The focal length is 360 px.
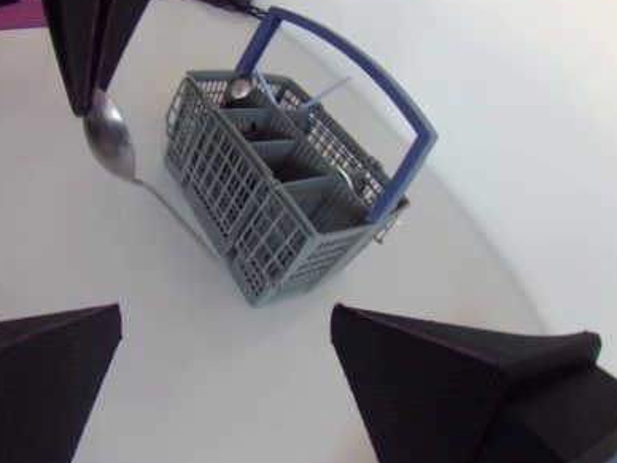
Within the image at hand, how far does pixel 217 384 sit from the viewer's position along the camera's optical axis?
0.873ft

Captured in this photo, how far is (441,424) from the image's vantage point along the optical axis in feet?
0.194

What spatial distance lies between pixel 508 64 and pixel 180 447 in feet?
2.644

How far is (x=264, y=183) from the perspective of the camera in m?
0.271

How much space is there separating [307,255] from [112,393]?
181 millimetres

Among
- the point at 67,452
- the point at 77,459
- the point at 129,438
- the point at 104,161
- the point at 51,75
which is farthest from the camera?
the point at 51,75

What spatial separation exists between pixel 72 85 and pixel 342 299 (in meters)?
0.347

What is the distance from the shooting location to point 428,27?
70.1 cm

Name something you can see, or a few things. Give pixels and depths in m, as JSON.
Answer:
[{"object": "spoon", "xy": [113, 140], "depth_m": 0.102}]

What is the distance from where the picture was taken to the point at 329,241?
0.875 ft

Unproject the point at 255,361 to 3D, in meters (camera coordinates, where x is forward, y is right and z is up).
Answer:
(0.296, -0.043, -0.113)

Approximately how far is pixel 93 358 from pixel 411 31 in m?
0.878

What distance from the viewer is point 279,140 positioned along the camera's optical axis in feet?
1.050

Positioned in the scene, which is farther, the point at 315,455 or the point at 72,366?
the point at 315,455

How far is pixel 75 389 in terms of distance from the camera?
6.4 centimetres

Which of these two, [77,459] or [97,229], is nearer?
[77,459]

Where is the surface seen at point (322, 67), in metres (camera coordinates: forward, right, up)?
(0.894, 0.051, 0.431)

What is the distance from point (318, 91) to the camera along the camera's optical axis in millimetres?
761
